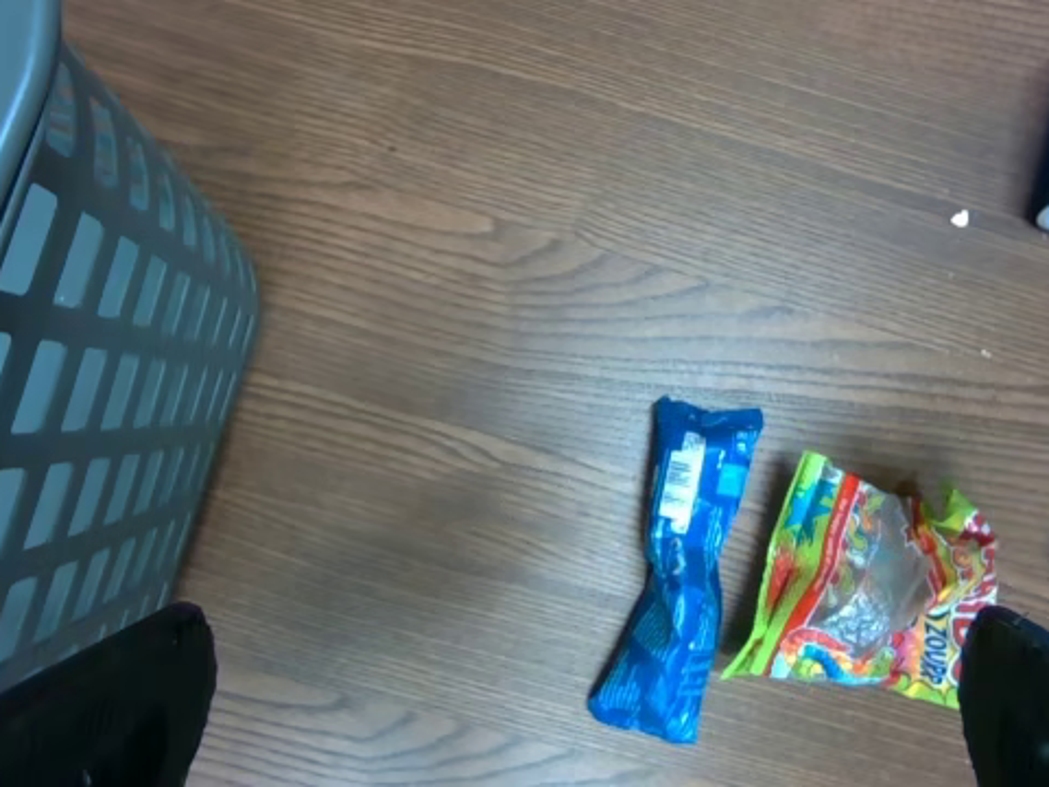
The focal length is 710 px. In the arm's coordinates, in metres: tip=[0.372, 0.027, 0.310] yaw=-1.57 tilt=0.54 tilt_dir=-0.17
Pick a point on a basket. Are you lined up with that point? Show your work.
Basket: at (66, 291)
Where the gripper would land: (518, 492)
Gap right in the image ≈ -0.135 m
Gap up in the image ≈ 0.069 m
Image right, in the arm's axes = (cos(yaw), sin(yaw)) = (cos(-1.57), sin(-1.57)) = (0.001, -1.000)
Image up, in the arm's axes = (-sin(yaw), cos(yaw)) = (1.000, 0.001)
Move = gap right · image right + gap up · image up = -0.135 · (0.001, -1.000) + 0.069 · (1.000, 0.001) = (0.069, 0.135) m
New position = tip + move = (0.372, 0.027) + (0.069, 0.135) = (0.441, 0.162) m
Distance to move = √(0.069² + 0.135²) = 0.152 m
Lined up (within 0.02 m)? 0.152 ≥ 0.02, so no
